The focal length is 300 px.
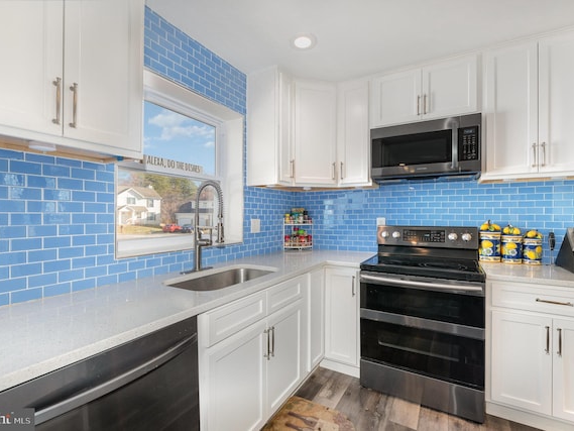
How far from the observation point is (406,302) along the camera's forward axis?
197cm

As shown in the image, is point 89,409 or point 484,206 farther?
point 484,206

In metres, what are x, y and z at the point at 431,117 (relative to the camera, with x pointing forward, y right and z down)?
(2.20, 1.07, -0.72)

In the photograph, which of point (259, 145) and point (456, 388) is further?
point (259, 145)

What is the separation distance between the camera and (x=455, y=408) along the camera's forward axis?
1847mm

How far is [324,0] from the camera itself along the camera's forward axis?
1591mm

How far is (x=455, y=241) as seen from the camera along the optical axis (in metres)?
2.31

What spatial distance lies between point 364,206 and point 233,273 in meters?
1.41

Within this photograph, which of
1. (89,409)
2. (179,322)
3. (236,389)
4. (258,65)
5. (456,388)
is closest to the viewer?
(89,409)

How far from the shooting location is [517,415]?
182 centimetres

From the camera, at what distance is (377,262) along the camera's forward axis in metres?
2.15

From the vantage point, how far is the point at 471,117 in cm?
200

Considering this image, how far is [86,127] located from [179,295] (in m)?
0.77

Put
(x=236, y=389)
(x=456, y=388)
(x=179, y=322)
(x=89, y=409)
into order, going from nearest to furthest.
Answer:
1. (x=89, y=409)
2. (x=179, y=322)
3. (x=236, y=389)
4. (x=456, y=388)

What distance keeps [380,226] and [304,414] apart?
5.10ft

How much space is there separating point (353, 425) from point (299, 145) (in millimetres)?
2005

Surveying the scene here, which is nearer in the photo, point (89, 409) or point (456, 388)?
point (89, 409)

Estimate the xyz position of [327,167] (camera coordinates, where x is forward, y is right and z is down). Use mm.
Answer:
(2560, 349, -417)

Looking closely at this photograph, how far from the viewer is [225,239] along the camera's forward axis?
2.38m

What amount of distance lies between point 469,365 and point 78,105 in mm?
2409

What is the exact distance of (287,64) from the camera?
231 cm

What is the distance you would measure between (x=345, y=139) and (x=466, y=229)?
47.0 inches

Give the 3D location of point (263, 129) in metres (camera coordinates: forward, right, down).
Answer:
(2.41, -0.19, -0.70)
